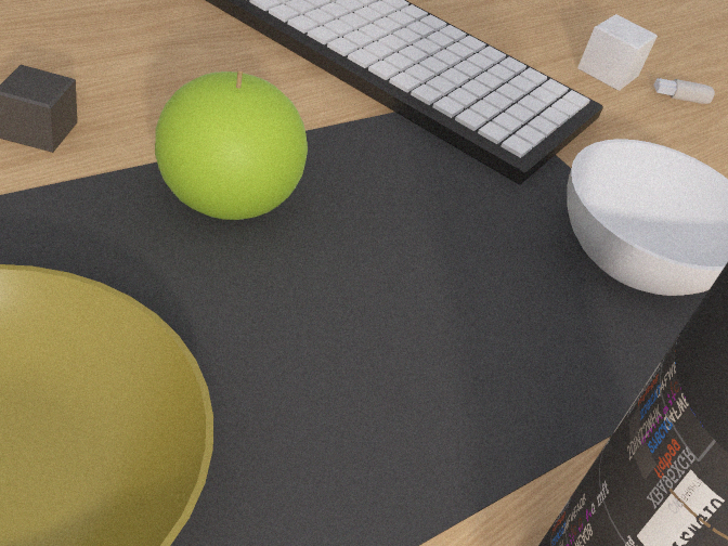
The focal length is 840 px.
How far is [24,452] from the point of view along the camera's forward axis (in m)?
0.35

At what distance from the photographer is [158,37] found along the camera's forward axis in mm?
609

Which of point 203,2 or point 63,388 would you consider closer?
point 63,388

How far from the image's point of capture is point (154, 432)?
0.36 m

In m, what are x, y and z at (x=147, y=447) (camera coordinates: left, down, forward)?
(0.089, 0.072, 0.352)

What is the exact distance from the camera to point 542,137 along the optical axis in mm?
579

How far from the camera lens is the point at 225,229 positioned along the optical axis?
47.5 cm

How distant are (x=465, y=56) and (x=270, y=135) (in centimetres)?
26.0

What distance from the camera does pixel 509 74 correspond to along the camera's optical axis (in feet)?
2.08

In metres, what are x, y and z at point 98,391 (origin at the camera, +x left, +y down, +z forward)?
(0.116, 0.052, 0.373)

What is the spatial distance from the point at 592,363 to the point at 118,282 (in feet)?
0.83

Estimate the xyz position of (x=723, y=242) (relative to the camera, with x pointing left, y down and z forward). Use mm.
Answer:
(-224, -19, 519)

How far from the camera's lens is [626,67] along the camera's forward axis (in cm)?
67.6

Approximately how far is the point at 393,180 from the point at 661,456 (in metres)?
0.32

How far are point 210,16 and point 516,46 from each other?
25.5 cm

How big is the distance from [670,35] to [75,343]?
0.64 m

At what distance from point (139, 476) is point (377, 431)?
110 millimetres

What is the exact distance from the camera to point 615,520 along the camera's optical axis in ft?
0.90

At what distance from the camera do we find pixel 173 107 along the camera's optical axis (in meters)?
0.44
